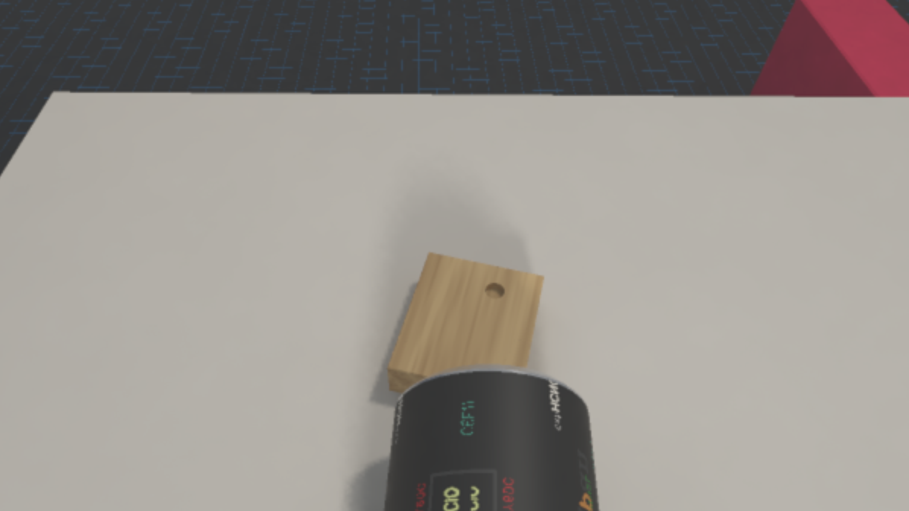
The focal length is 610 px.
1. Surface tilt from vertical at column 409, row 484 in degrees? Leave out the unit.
41
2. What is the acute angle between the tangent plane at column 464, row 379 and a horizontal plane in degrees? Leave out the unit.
19
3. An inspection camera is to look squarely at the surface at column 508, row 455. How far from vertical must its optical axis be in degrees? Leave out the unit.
3
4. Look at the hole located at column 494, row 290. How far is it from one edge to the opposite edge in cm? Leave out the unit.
0.9
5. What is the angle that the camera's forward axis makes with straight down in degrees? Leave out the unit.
40
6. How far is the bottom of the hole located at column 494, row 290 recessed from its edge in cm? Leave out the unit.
0.4
